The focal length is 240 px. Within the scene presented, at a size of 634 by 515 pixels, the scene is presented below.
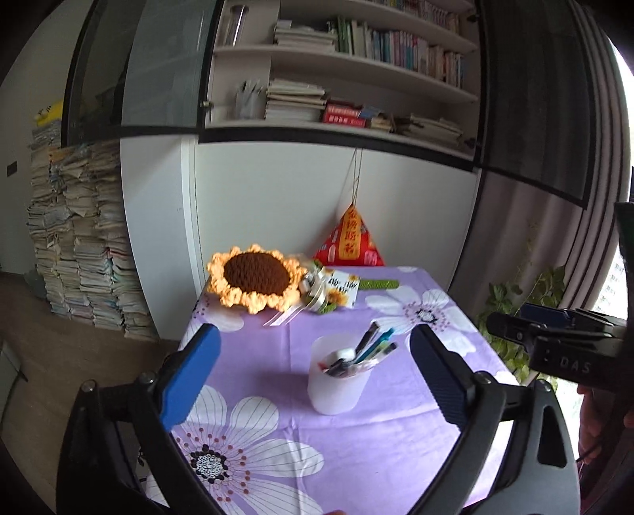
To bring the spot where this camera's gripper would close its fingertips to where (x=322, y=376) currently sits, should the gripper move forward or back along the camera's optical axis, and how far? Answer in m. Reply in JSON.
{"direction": "forward", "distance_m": 0.111}

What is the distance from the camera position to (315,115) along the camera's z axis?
2.255 feet

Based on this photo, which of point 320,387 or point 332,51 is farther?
point 332,51

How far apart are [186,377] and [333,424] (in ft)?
0.859

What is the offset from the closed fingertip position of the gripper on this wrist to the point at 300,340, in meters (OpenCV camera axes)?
(-0.031, 0.105, 0.270)

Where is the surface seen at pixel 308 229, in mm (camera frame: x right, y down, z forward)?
(-35, -96, 805)

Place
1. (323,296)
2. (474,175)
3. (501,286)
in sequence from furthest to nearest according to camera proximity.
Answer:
(474,175) → (501,286) → (323,296)

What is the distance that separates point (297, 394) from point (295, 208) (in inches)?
22.89

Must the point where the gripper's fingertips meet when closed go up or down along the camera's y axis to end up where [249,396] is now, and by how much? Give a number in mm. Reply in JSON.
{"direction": "down", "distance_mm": 156}

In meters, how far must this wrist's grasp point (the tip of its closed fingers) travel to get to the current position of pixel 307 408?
0.225

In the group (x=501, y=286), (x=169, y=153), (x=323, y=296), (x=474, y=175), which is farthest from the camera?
(x=474, y=175)

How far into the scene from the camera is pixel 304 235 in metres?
0.811

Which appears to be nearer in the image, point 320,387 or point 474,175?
point 320,387

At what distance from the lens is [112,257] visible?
74.4cm

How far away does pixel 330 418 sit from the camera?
0.887 feet

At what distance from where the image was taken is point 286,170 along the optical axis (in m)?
0.705

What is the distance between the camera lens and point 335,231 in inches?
29.25

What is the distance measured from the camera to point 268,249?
0.812 metres

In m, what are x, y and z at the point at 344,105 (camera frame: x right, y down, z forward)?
(0.097, -0.573, 0.778)

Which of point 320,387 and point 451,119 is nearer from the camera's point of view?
point 320,387

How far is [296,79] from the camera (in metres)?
0.815

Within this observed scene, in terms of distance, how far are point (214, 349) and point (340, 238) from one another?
0.630 m

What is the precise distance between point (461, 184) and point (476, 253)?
322 mm

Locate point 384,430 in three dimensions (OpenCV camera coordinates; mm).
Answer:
(88, 228, 255)

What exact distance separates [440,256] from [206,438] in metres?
1.017

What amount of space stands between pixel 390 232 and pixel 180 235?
28.45 inches

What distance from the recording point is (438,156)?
0.771m
